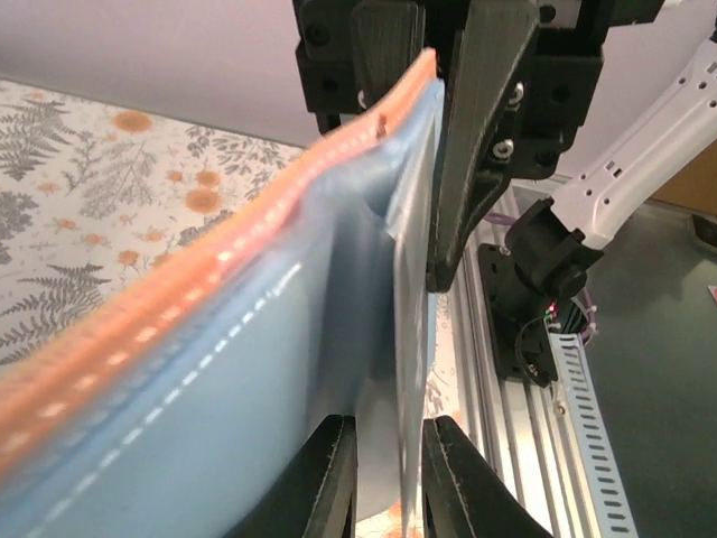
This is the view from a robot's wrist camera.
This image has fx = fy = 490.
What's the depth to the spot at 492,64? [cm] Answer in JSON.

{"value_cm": 12.6}

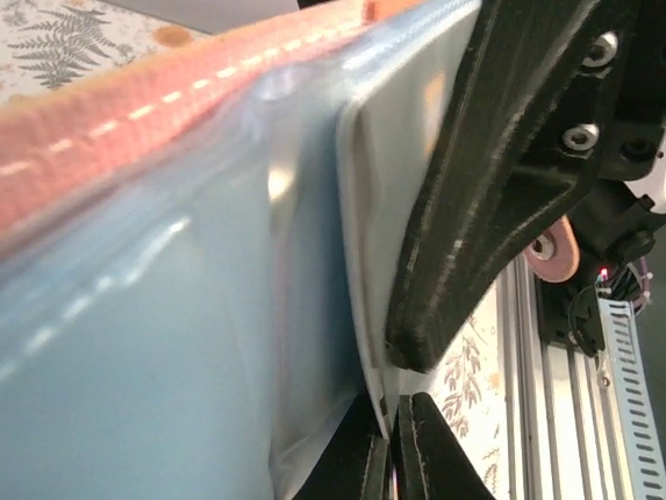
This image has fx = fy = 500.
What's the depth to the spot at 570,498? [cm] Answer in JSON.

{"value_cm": 41.1}

